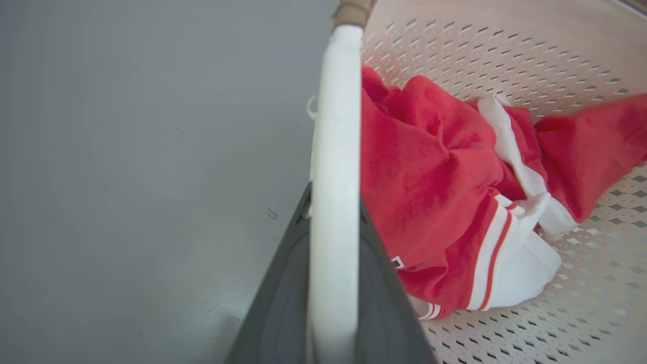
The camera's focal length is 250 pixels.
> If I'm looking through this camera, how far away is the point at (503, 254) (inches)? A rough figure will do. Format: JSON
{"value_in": 7}
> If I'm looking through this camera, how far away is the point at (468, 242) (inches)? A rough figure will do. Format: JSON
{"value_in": 6}
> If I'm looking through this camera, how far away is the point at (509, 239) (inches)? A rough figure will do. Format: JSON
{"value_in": 7}
